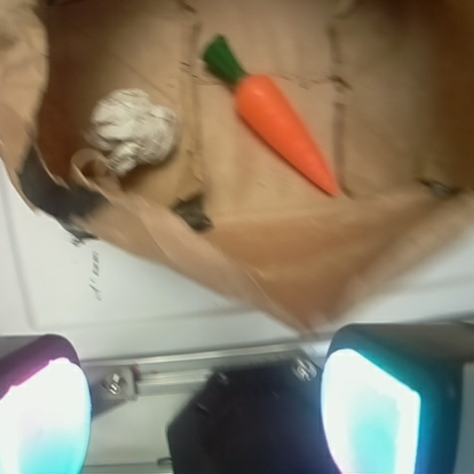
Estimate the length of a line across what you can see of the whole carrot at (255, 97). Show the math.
Actual size ≈ 13.1 cm
Edge pixels: (211, 42), (334, 196)
Size in pixels = √((334 − 211)² + (196 − 42)²) = 197 px
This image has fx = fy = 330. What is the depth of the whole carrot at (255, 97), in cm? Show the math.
Depth = focal length × actual size / size in pixels = 330 × 13.1 / 197 = 21.9 cm
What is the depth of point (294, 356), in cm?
23.9
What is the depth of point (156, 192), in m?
0.23
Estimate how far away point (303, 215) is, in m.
0.22
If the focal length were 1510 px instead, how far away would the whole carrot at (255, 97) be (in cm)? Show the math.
Depth = focal length × actual size / size in pixels = 1510 × 13.1 / 197 = 100.4 cm
